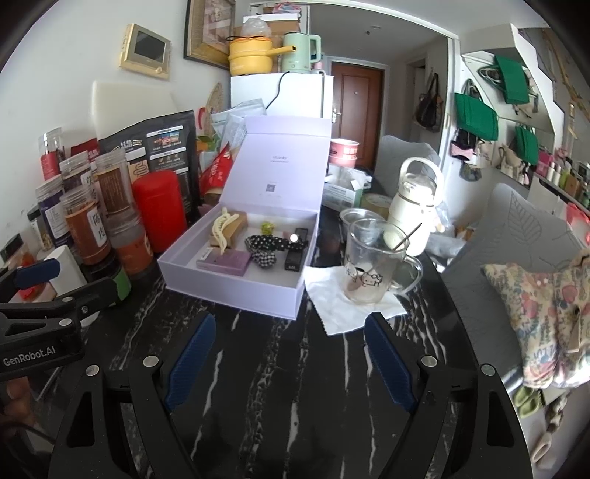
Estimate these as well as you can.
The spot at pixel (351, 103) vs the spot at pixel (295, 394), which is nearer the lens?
the spot at pixel (295, 394)
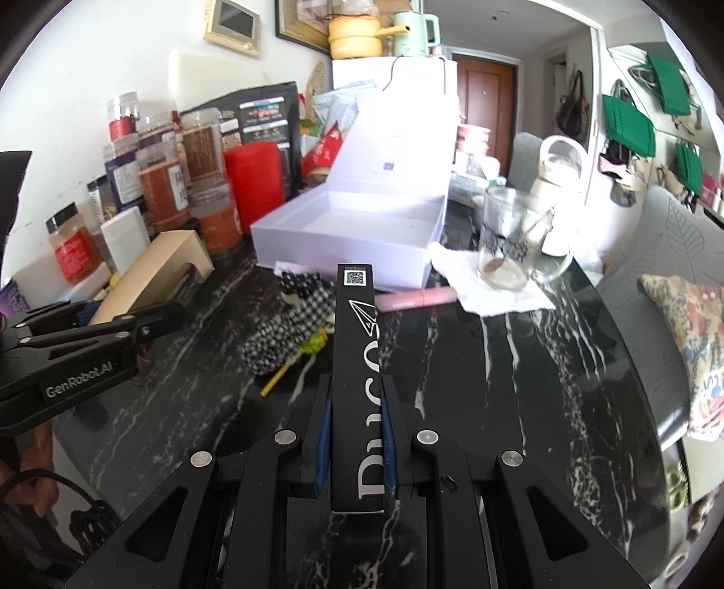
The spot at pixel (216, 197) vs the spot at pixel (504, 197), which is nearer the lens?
the spot at pixel (504, 197)
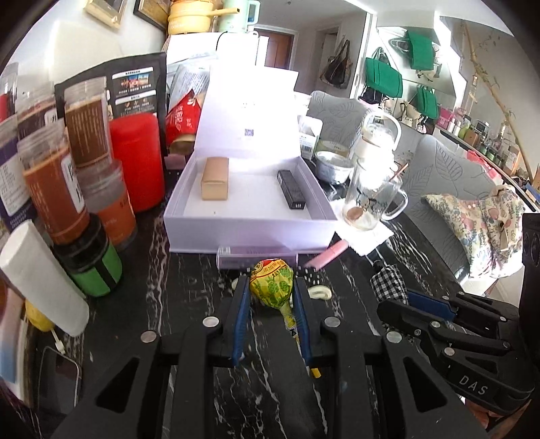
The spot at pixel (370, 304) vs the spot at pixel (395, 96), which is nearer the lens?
the spot at pixel (370, 304)
